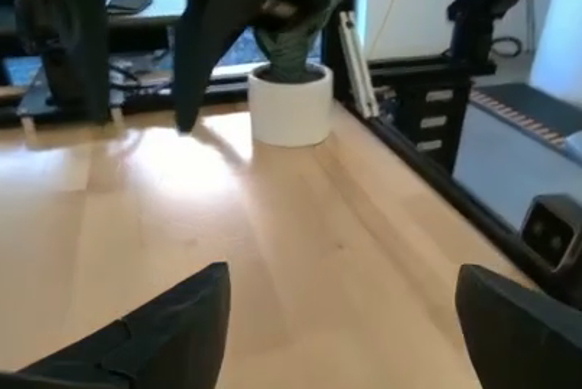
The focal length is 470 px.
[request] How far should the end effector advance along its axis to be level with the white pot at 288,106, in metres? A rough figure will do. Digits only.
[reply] 0.42
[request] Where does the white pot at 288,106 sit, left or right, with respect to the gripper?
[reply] left
